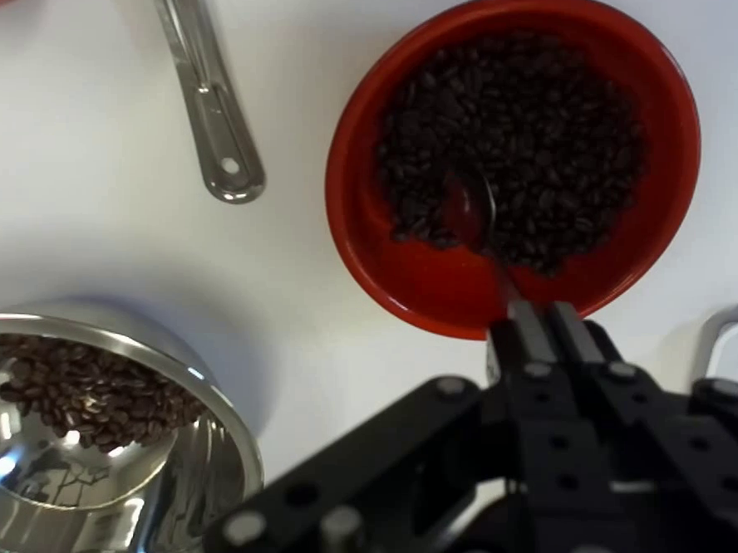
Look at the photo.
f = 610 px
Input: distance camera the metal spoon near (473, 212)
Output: about 27.0 centimetres
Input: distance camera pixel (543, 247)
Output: about 29.7 centimetres
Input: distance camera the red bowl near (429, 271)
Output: about 30.1 centimetres
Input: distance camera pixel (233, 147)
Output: about 29.7 centimetres
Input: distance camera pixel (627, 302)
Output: about 35.3 centimetres
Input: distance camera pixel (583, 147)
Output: about 27.7 centimetres
